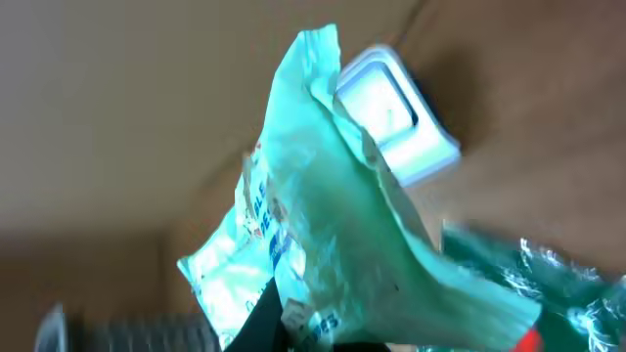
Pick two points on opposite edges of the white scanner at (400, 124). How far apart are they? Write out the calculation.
Physical size ≈ 14.6 cm
Endpoints: (355, 59), (433, 172)
Size in the image = sqrt((433 - 355)^2 + (172 - 59)^2) = 137 px
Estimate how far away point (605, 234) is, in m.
0.246
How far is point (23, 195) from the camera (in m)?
0.551
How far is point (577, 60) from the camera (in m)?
0.269
